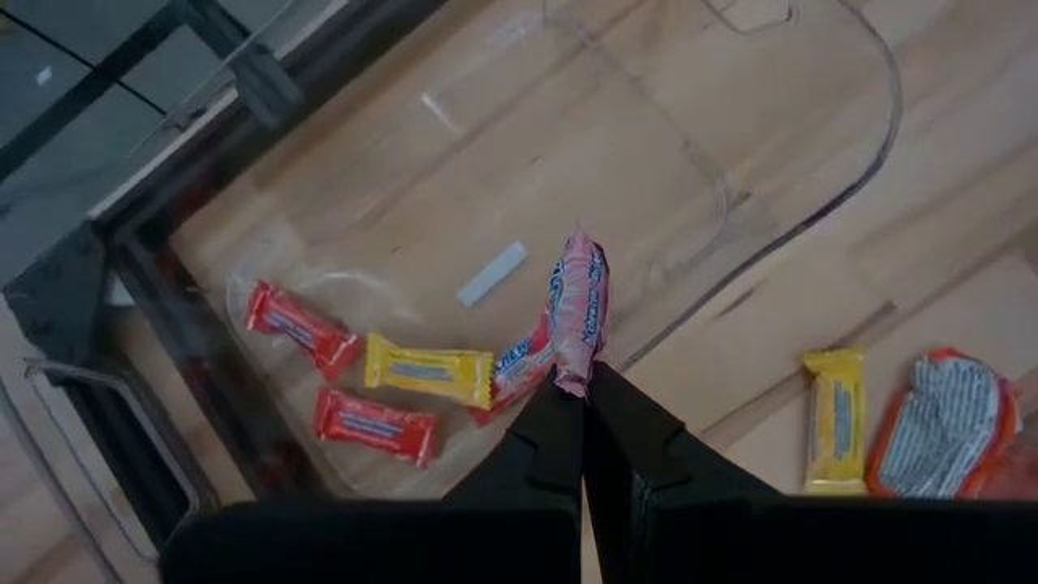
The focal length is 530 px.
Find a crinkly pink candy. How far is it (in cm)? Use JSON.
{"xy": [578, 300], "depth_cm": 11.0}
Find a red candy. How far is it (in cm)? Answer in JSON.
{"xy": [351, 419], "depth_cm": 23.9}
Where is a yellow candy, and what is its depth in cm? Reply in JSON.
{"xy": [448, 373], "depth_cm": 23.0}
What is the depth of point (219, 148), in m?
0.255
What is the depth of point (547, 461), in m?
0.066
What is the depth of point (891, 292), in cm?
22.2
